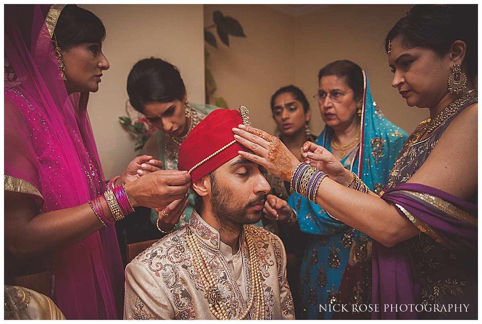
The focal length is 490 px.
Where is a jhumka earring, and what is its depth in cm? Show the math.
Position in the image: (59, 59)
Edges: (53, 33), (64, 80)
Size in the image = sqrt((64 - 53)^2 + (80 - 33)^2) = 48 px
Real size: about 11.3 cm
Depth = focal length * real size / size in the image = 490 * 11.3 / 48 = 115.4 cm
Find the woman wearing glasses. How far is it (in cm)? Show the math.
Position in the image: (374, 171)
Edges: (327, 318), (358, 67)
Size in the image = sqrt((358 - 327)^2 + (318 - 67)^2) = 253 px
Real size: about 74.6 cm
Depth = focal length * real size / size in the image = 490 * 74.6 / 253 = 144.5 cm
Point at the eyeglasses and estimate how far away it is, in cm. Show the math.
Position in the image: (331, 95)
Edges: (313, 97), (352, 91)
Size in the image = sqrt((352 - 313)^2 + (97 - 91)^2) = 39 px
Real size: about 12.0 cm
Depth = focal length * real size / size in the image = 490 * 12.0 / 39 = 150.8 cm
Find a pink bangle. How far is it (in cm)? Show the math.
Position in the image: (99, 210)
Edges: (94, 199), (106, 226)
Size in the image = sqrt((106 - 94)^2 + (226 - 199)^2) = 30 px
Real size: about 6.6 cm
Depth = focal length * real size / size in the image = 490 * 6.6 / 30 = 107.8 cm
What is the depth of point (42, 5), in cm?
109.7
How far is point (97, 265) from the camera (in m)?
1.16
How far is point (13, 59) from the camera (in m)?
1.07
